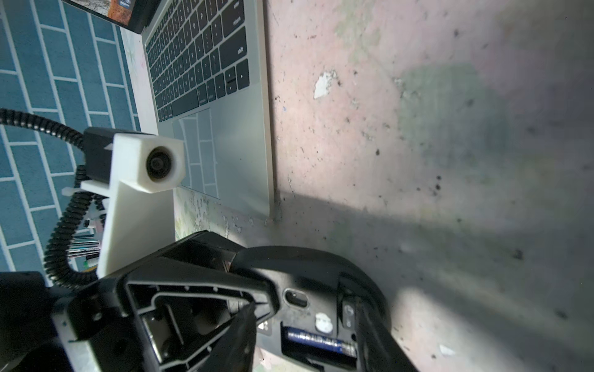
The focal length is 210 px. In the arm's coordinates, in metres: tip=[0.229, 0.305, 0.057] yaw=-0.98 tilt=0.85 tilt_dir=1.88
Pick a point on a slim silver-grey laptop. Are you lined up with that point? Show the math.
Slim silver-grey laptop: at (203, 37)
Going straight down, the gripper lands at: (310, 305)
Error right in the picture ≈ -0.159 m
Error up in the picture ≈ 0.150 m
Picture right, in the arm's axes = (cos(yaw), sin(yaw)) = (cos(-0.98), sin(-0.98)) = (0.557, -0.830)
Picture up, in the arm's axes = (-sin(yaw), cos(yaw)) = (0.830, 0.557)
Move = error right * picture right + error up * picture up = -0.159 * (0.557, -0.830) + 0.150 * (0.830, 0.557) = (0.036, 0.216) m
New position = tip + move = (0.229, 0.305) + (0.036, 0.216) = (0.265, 0.521) m
Length of the move = sqrt(0.036^2 + 0.216^2) = 0.219 m
Lined up (within 0.02 m)? 0.219 >= 0.02, so no
